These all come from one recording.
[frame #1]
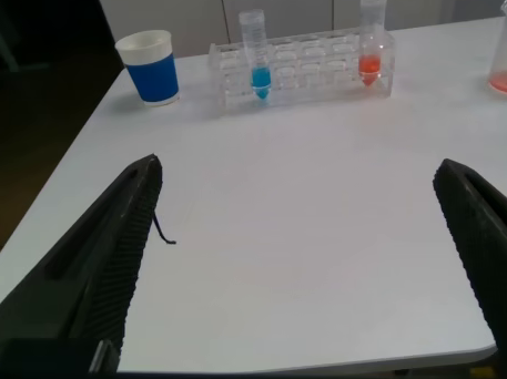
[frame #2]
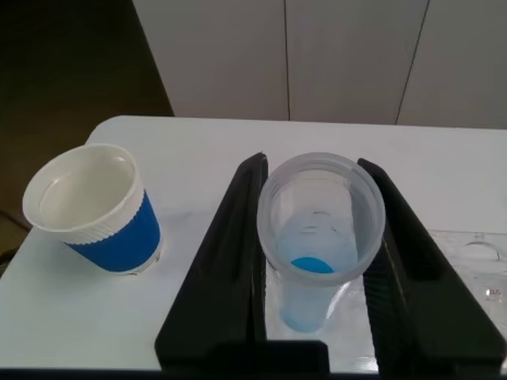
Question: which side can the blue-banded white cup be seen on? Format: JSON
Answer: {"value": "left"}

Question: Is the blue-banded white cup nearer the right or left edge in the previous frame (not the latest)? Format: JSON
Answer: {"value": "left"}

